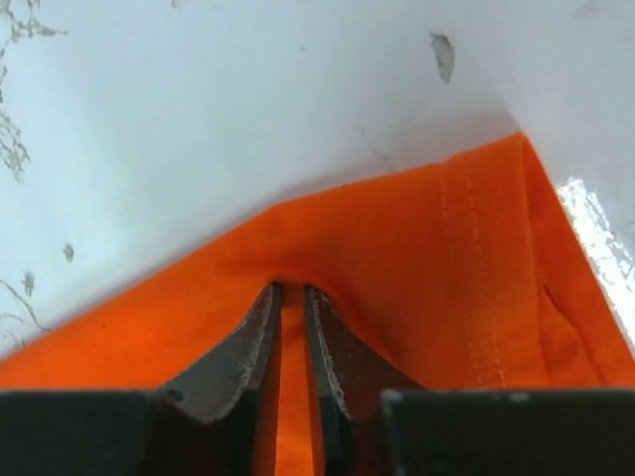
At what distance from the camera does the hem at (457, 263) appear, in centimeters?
13.1 centimeters
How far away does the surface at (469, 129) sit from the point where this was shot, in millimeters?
128 millimeters
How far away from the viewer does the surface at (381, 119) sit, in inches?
5.3 inches
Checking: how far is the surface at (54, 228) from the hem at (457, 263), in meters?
0.139 meters
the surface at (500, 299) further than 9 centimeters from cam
yes
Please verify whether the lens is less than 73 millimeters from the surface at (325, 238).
no
